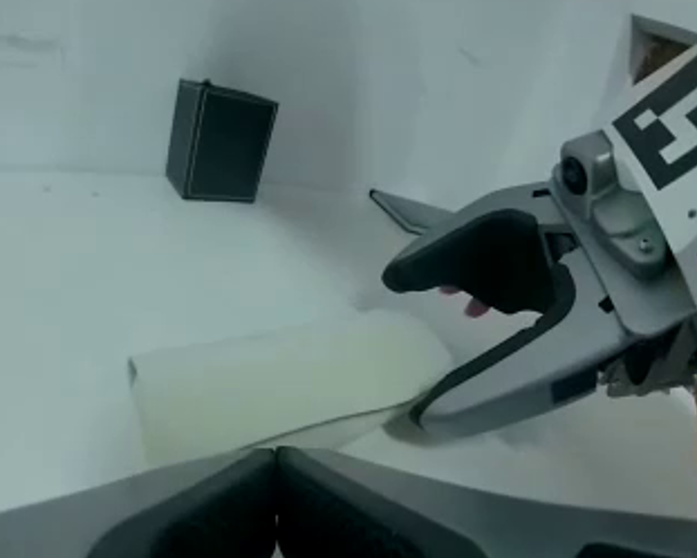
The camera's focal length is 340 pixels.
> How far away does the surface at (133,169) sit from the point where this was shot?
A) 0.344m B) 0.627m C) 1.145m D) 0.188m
A) 0.344m
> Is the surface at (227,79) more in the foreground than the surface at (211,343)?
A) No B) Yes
A) No
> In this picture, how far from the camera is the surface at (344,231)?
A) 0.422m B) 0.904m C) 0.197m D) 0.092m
A) 0.422m
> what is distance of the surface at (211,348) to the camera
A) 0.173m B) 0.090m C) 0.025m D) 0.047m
A) 0.173m
